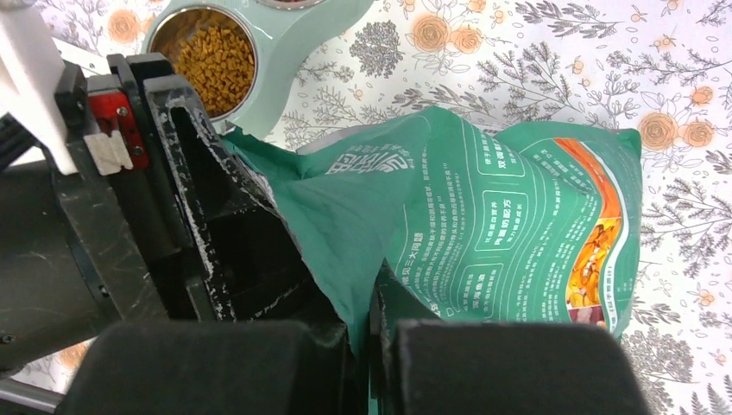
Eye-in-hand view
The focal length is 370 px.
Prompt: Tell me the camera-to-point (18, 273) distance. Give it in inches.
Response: I'd say 3.5 inches.

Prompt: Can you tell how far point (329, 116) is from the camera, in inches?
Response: Estimated at 16.6 inches.

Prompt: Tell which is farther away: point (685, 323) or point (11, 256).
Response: I think point (685, 323).

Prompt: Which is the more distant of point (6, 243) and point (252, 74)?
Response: I think point (252, 74).

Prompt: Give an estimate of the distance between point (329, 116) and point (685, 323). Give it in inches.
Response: approx 17.7 inches

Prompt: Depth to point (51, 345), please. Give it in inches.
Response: About 4.0 inches.

